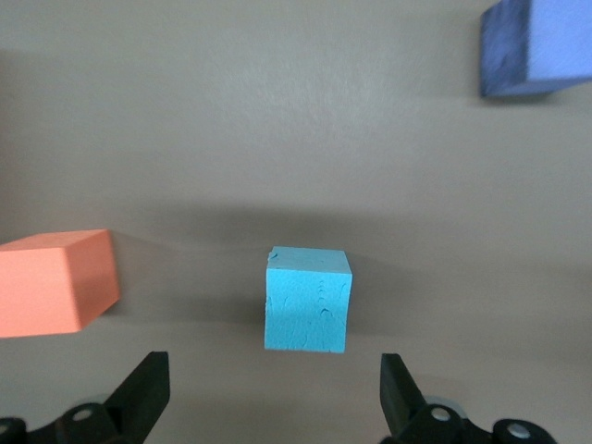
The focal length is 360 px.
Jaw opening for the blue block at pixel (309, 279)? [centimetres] Looks like 5.6 centimetres.
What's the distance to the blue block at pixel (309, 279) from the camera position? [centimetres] I'd estimate 24.6 centimetres.
